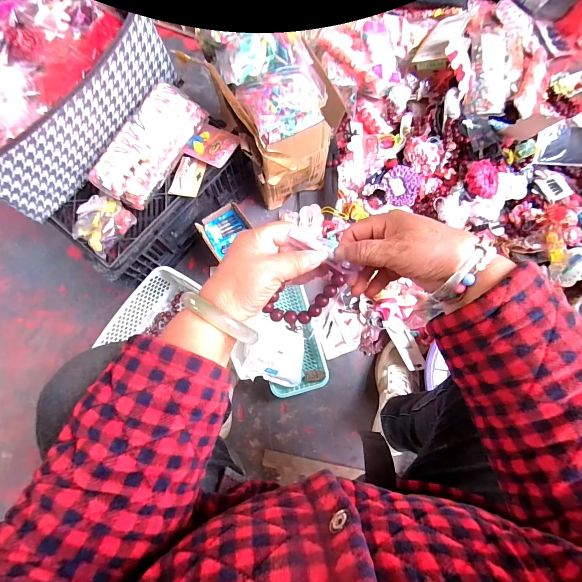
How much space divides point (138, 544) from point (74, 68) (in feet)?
2.136

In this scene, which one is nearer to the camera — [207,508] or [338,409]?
[207,508]

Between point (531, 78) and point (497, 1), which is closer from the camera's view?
point (531, 78)

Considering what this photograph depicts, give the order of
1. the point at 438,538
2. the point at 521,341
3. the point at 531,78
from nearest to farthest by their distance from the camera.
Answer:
the point at 438,538
the point at 521,341
the point at 531,78

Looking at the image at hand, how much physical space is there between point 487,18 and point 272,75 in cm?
82.8

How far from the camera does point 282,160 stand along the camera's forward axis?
0.605m

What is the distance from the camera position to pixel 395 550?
184 millimetres

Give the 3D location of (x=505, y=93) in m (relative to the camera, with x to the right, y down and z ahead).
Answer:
(0.537, -0.493, 0.789)

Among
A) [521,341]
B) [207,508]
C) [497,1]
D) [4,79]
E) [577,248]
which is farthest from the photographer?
[497,1]

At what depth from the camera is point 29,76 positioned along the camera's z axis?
0.489 meters

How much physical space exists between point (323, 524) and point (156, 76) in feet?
2.426

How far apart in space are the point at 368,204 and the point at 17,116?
68.9cm

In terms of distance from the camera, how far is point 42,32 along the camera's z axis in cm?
49.8

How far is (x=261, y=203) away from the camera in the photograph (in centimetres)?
83.2

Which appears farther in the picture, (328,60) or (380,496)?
(328,60)

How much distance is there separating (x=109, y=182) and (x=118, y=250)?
0.127 m

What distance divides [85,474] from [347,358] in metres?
0.591

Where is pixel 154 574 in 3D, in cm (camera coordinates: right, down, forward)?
(-8.1, 16.9, 18.8)

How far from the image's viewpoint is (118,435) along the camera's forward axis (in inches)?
8.52

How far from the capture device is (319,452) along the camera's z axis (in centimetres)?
69.8

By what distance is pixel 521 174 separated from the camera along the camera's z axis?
82.8 cm

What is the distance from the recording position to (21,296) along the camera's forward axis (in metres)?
0.773

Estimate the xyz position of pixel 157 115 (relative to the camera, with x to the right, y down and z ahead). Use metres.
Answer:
(-0.242, -0.317, 0.571)
